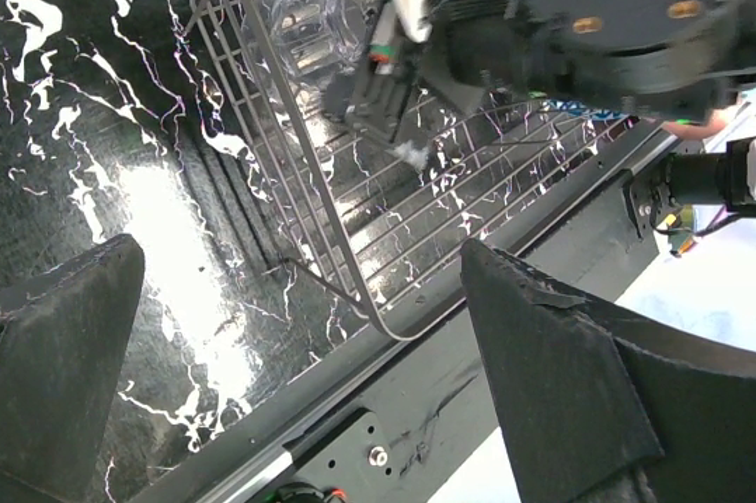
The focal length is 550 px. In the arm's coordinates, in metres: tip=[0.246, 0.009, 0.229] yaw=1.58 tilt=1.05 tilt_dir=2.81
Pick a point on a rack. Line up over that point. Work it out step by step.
Rack: pixel (368, 224)
Going straight down, the gripper lands at: (124, 237)
Gap right in the picture ~ 0.187 m
Gap up in the picture ~ 0.012 m
Picture right, in the arm's axes = (cos(yaw), sin(yaw)) = (cos(1.58), sin(1.58)) = (-0.009, 1.000)
Picture up, in the arm's axes = (-sin(yaw), cos(yaw)) = (-1.000, -0.009)
Move = gap right * picture right + gap up * picture up = 0.187 * (-0.009, 1.000) + 0.012 * (-1.000, -0.009) = (-0.014, 0.187) m
New position = tip + move = (0.246, 0.009) + (-0.014, 0.187) = (0.232, 0.196) m
Distance to move = sqrt((-0.014)**2 + 0.187**2) = 0.188 m
Lined up already (within 0.02 m)? 0.188 >= 0.02, so no
